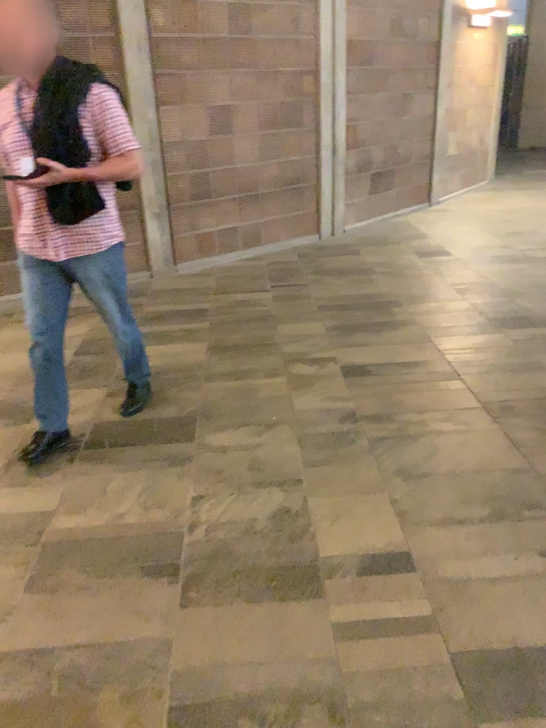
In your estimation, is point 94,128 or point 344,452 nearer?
point 94,128

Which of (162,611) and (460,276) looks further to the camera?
(460,276)

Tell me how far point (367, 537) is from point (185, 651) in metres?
0.72

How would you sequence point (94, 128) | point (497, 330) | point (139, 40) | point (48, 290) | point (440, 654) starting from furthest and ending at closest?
point (139, 40)
point (497, 330)
point (48, 290)
point (94, 128)
point (440, 654)

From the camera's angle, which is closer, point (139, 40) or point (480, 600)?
point (480, 600)

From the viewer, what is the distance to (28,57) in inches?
86.9

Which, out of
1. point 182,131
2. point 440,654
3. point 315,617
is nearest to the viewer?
point 440,654

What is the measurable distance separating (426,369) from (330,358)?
542 mm

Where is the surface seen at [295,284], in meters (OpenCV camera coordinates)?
(0.19, -0.57, 4.77)

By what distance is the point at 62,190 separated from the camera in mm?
2369

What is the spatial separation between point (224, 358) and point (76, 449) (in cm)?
110

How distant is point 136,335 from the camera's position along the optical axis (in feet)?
9.37

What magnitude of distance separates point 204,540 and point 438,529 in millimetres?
812

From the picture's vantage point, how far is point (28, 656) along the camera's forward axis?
1689 millimetres

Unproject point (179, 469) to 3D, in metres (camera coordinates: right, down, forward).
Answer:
(-0.38, 0.47, 2.51)

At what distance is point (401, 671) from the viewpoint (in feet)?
5.24

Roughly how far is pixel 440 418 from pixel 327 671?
1.47m

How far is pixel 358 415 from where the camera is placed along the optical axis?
9.37 ft

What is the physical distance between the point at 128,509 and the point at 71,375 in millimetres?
1258

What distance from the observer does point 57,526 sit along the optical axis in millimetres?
2197

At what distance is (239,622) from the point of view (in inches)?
69.7

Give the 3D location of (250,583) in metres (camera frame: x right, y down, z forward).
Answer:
(-0.07, 0.72, 1.91)

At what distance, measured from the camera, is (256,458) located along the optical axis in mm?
2555
